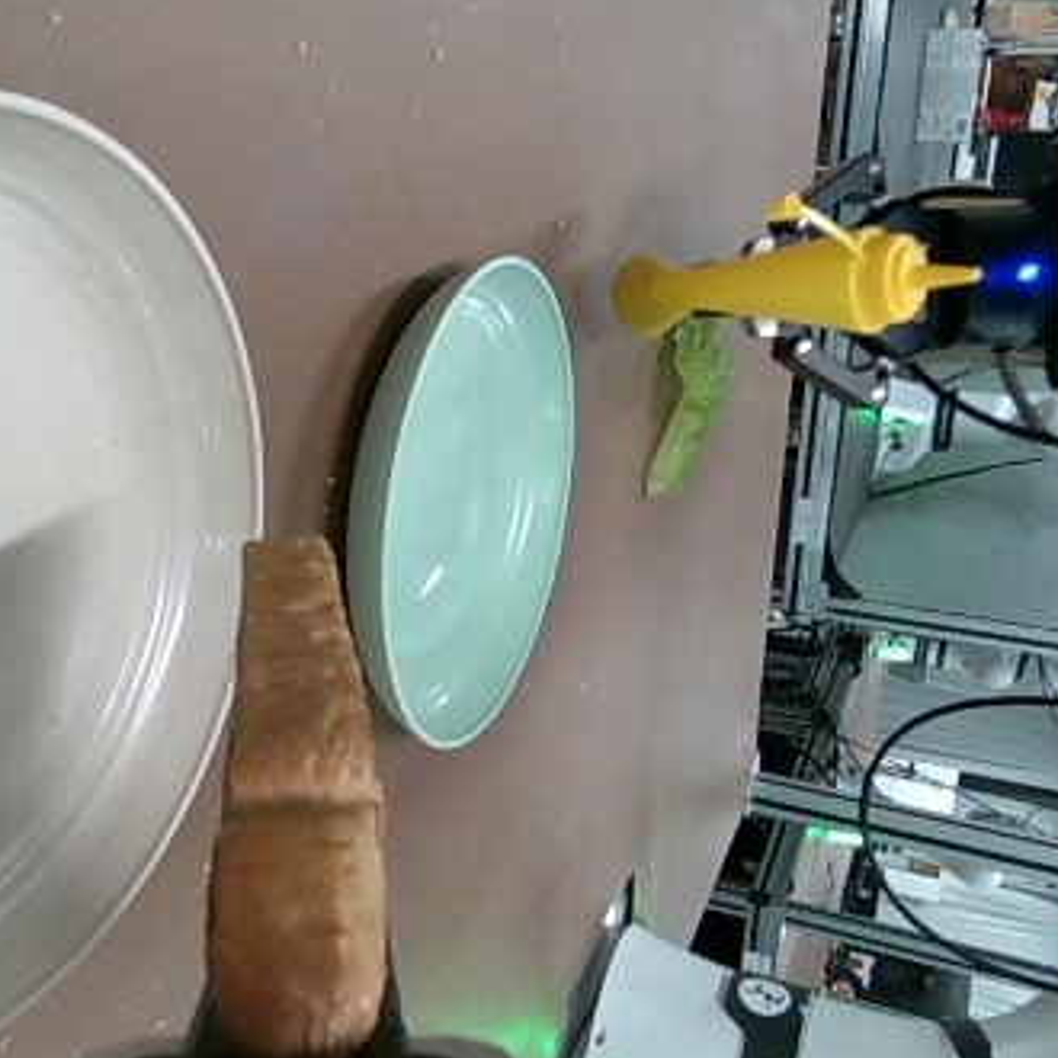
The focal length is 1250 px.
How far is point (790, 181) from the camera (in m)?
1.188
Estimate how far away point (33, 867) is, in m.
0.304
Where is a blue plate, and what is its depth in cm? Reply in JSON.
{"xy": [456, 517], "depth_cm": 52.9}
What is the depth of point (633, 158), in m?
0.705
